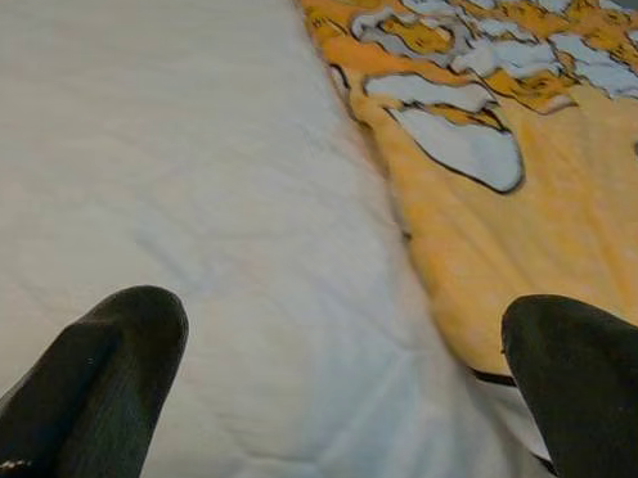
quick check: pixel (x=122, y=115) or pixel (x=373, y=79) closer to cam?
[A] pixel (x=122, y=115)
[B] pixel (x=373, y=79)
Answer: [A]
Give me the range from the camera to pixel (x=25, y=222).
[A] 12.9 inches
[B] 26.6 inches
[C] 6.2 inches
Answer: [A]
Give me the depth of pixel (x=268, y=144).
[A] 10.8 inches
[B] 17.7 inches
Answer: [B]
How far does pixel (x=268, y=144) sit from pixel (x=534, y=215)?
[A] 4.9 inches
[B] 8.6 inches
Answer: [B]
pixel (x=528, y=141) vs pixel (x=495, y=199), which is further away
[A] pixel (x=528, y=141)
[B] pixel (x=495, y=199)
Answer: [A]
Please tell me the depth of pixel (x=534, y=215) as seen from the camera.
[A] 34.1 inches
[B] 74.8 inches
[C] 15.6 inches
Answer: [C]
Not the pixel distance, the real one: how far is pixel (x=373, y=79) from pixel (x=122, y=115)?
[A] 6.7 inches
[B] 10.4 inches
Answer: [B]
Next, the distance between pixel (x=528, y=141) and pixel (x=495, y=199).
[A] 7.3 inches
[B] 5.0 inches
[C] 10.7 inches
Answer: [B]
